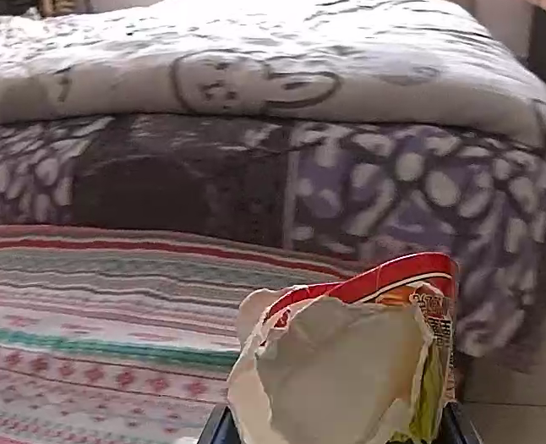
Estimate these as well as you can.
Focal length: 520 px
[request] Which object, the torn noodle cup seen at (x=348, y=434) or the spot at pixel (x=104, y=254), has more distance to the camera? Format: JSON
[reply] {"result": "spot at pixel (x=104, y=254)"}
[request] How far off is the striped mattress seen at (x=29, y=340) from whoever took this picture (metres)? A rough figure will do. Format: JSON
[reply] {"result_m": 0.42}
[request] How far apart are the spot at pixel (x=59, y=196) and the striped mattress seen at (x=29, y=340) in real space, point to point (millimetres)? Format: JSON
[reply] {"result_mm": 234}
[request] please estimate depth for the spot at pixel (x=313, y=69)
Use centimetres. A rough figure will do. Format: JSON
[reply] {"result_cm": 61}
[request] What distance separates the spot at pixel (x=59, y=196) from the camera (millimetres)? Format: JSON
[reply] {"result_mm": 609}
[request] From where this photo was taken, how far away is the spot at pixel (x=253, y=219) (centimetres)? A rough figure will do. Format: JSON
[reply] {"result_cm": 55}
